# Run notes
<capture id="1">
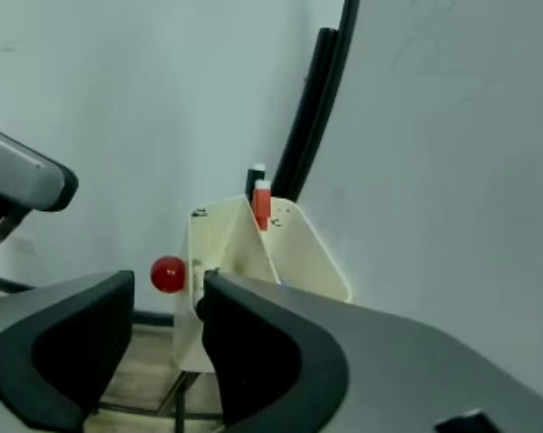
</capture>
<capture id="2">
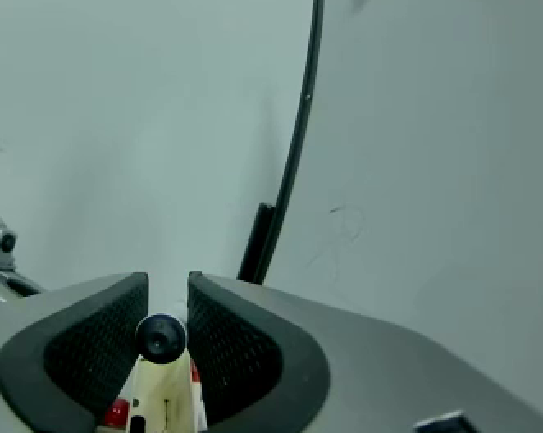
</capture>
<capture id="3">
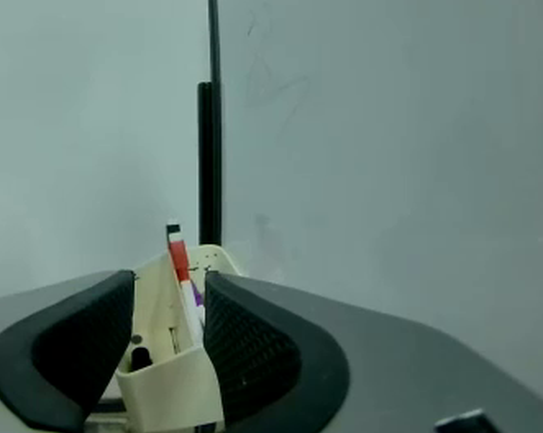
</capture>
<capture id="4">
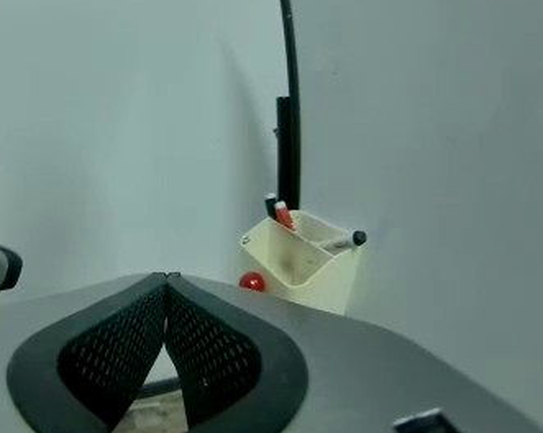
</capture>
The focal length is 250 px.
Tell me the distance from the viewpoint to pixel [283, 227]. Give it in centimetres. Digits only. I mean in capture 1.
26.9
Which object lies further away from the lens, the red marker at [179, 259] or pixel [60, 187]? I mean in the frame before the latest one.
pixel [60, 187]
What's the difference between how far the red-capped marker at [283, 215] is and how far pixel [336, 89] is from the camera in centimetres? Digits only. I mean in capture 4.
6.2
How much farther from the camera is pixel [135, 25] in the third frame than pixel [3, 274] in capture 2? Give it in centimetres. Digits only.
30.8
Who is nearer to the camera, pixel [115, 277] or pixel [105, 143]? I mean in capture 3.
pixel [115, 277]
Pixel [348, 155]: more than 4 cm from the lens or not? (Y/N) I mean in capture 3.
Y.
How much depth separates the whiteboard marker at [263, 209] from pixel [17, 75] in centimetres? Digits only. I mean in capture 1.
10.8
